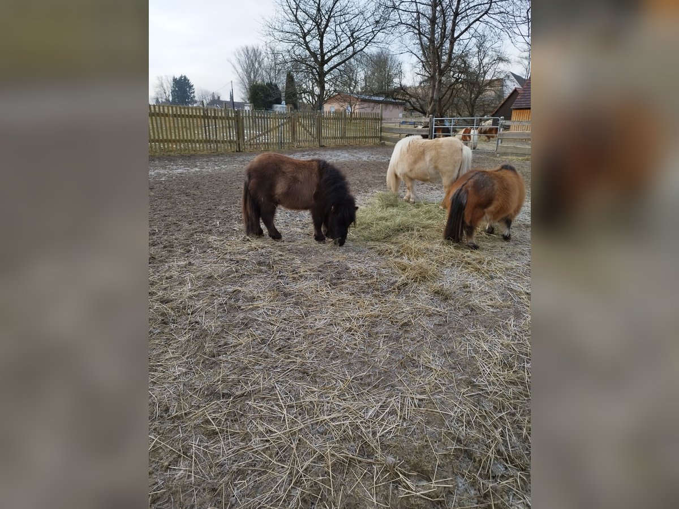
(1) Looking at this photo, what's the depth of the brown horse in background seen at (x=296, y=195), in m? Leave out the unit.
Solution: 4.60
